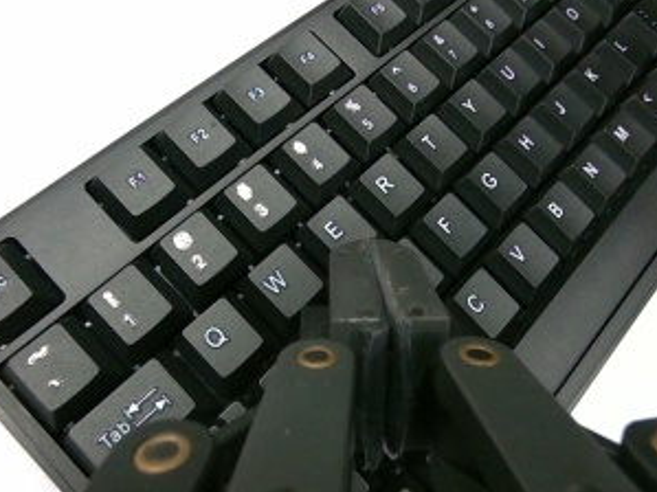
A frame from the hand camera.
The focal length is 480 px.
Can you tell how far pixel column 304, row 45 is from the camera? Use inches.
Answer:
5.2 in
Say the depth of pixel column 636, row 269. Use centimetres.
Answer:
13.4 cm
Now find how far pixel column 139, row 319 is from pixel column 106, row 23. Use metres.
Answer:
0.103 m
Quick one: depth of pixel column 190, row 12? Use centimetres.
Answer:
15.7 cm
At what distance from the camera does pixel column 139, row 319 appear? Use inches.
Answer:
4.1 in
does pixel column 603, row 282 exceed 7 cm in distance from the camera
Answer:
Yes
